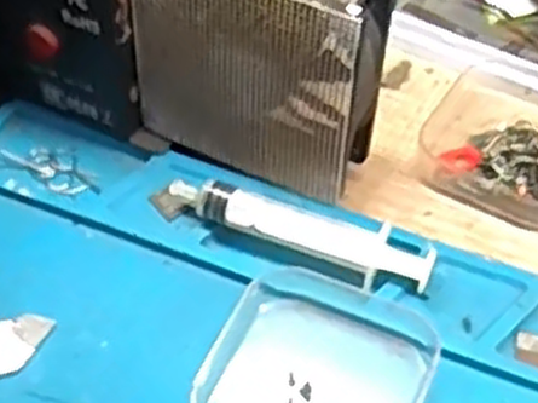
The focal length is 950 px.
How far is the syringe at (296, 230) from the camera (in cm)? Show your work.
Edges: (168, 184), (430, 280)
Physical size ≈ 9.3 cm
Size in pixels = √((430 - 168)² + (280 - 184)²) = 279 px
Depth = focal length × physical size / size in pixels = 950 × 9.3 / 279 = 31.7 cm
